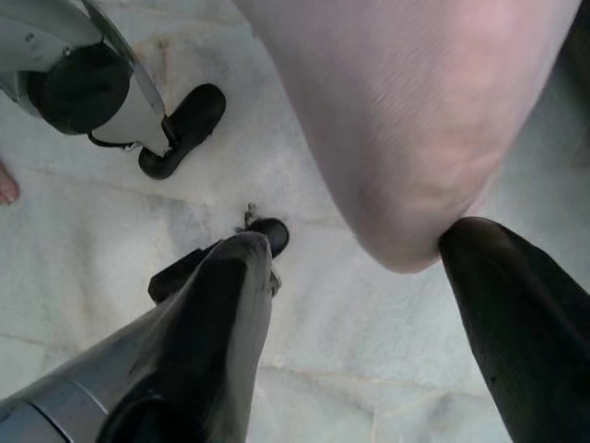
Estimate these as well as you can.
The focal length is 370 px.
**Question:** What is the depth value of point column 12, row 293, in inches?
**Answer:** 27.1 in

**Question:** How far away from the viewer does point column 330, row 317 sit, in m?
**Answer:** 0.638 m

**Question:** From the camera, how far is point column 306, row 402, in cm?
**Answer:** 64.4 cm

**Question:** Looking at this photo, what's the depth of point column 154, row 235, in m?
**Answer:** 0.657 m

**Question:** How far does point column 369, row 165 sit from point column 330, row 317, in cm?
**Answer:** 59.3 cm

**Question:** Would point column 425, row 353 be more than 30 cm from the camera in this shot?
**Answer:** yes

